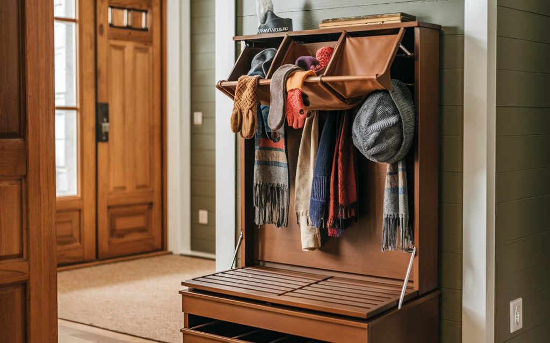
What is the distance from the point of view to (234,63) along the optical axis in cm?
296

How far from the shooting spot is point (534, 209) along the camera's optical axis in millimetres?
2828

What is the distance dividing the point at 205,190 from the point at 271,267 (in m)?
2.58

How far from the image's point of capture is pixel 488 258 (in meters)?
2.54

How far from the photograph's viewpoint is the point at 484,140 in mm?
2492

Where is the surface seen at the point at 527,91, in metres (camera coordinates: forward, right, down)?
(2.75, 0.97, -0.31)

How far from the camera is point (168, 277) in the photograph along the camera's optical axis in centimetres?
481

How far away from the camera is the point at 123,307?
4055 mm

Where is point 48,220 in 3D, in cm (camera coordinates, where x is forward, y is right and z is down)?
(246, -78, 17)

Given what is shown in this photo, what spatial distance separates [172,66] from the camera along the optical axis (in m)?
5.51

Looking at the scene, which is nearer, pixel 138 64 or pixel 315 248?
pixel 315 248

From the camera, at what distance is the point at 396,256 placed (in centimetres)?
259

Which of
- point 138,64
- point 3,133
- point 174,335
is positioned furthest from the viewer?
point 138,64

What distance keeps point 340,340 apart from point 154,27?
3.80 meters

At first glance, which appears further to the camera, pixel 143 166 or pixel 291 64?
pixel 143 166

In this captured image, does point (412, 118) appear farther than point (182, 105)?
No

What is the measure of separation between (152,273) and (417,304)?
9.28ft

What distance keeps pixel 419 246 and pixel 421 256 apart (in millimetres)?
42

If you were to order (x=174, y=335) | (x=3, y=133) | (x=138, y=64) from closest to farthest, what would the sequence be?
(x=3, y=133) < (x=174, y=335) < (x=138, y=64)

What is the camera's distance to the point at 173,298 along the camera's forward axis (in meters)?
4.25

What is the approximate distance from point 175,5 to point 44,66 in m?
3.14

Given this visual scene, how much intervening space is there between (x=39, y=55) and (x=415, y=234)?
55.8 inches

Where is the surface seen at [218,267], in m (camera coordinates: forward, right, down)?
(3.18, -0.25, 0.42)
